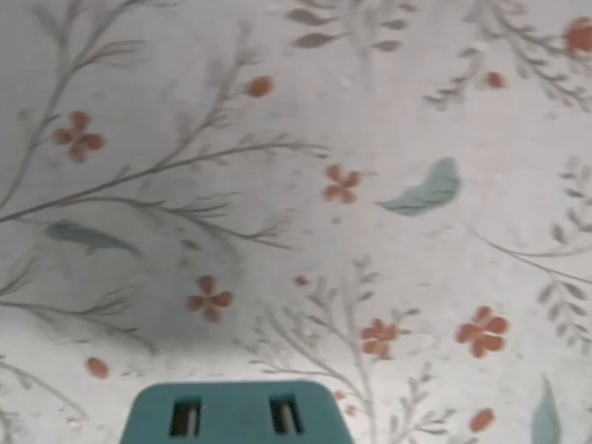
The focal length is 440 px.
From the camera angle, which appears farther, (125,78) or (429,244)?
(429,244)

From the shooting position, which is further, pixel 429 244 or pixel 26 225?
pixel 429 244

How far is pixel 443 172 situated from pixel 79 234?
0.118m

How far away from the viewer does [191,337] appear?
140mm

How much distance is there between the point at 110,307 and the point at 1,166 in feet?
0.173

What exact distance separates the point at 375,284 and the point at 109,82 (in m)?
0.104

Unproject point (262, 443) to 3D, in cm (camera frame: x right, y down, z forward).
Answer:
(-0.6, 3.4, 7.0)

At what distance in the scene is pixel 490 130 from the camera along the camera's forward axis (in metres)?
0.155

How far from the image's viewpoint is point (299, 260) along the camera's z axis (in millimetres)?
145

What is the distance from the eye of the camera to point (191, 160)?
0.137 metres

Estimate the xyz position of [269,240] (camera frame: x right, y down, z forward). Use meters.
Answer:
(-0.009, 0.006, 0.143)

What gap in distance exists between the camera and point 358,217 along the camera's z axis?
0.486ft

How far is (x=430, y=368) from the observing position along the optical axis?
0.512ft

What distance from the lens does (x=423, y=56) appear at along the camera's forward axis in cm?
14.9

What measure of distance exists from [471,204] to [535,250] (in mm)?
27

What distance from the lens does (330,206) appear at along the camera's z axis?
146 millimetres

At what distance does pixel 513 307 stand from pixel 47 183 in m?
0.158

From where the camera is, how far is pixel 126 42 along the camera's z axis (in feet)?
0.431

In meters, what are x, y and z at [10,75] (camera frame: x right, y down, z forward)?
(-0.086, -0.042, 0.125)

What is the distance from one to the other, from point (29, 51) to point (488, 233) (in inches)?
6.11

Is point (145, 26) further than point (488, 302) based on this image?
No
